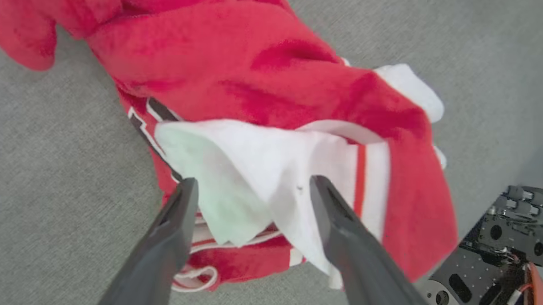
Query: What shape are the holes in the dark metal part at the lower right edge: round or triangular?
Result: Round
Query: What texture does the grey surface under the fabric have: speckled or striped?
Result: Speckled
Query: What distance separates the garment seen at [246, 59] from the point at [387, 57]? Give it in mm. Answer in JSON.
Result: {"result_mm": 138}
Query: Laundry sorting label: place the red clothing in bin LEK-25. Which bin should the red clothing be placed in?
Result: Bin LEK-25
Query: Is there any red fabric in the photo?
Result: Yes, there is red fabric in the photo.
